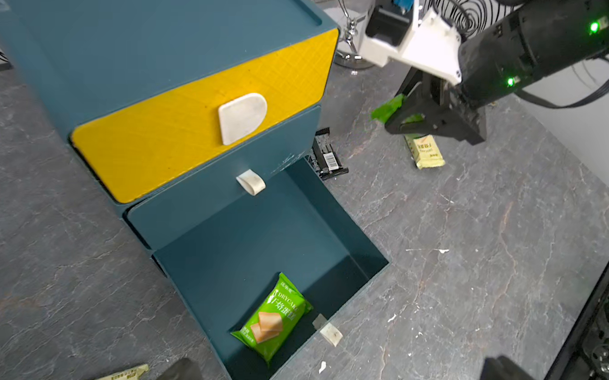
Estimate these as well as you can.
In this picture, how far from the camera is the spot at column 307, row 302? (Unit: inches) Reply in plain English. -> The camera is separated from the spot at column 307, row 302 by 13.4 inches.
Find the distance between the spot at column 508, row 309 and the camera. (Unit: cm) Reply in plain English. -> In camera coordinates, the spot at column 508, row 309 has a depth of 38.0 centimeters.
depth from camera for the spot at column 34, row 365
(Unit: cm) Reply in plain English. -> The camera is separated from the spot at column 34, row 365 by 29.4 centimeters.
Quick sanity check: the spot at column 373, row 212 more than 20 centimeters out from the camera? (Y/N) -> Y
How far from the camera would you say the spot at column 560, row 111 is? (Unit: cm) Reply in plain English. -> Along the camera's viewing axis, the spot at column 560, row 111 is 60.4 centimeters out.
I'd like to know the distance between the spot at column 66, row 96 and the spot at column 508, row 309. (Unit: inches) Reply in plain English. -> In the real scene, the spot at column 66, row 96 and the spot at column 508, row 309 are separated by 19.3 inches, point to point.
